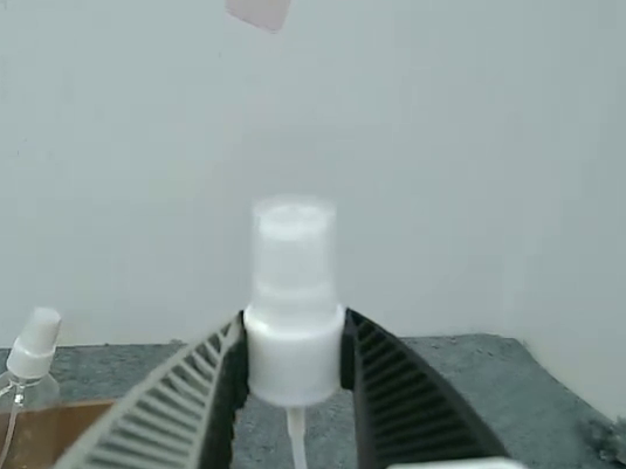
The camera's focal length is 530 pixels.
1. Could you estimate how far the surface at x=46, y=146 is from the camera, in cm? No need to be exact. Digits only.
44
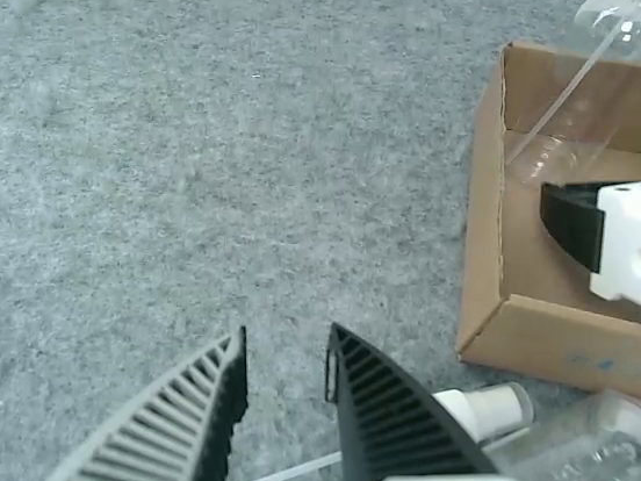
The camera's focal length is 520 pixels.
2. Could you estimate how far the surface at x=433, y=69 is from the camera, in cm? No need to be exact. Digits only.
33
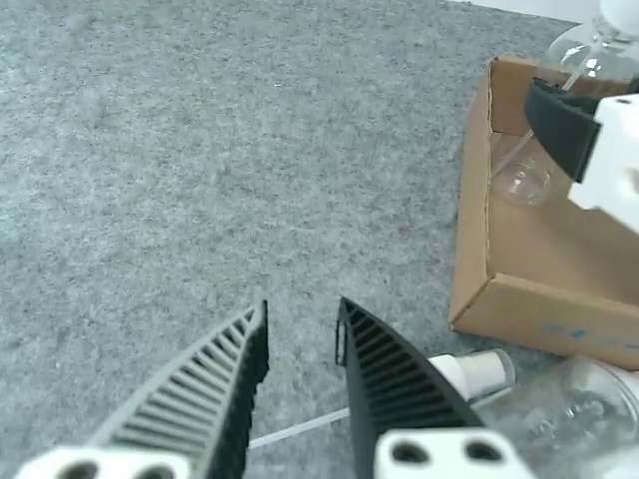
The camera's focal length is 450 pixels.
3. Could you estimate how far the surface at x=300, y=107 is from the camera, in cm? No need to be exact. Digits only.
35
